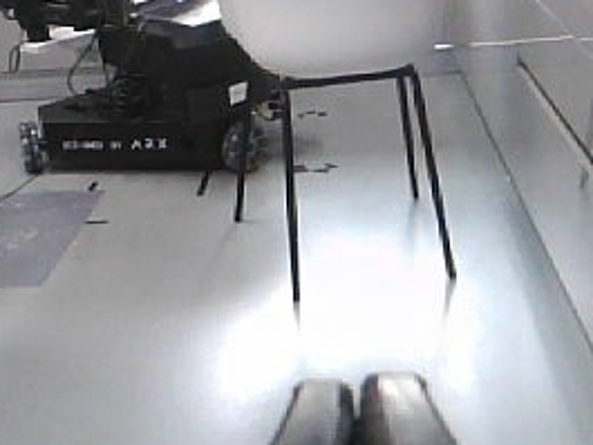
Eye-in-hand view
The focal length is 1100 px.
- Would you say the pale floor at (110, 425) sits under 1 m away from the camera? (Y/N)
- N.
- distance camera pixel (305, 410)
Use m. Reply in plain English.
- Along the camera's viewing axis, pixel (305, 410) is 0.12 m out.
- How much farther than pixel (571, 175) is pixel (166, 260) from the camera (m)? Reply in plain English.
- The difference in camera distance, pixel (166, 260) minus pixel (571, 175), is 0.66 m.
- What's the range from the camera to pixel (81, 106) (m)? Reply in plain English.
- Seen from the camera, pixel (81, 106) lies at a depth of 3.35 m.
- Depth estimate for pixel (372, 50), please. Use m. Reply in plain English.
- Along the camera's viewing axis, pixel (372, 50) is 2.33 m out.
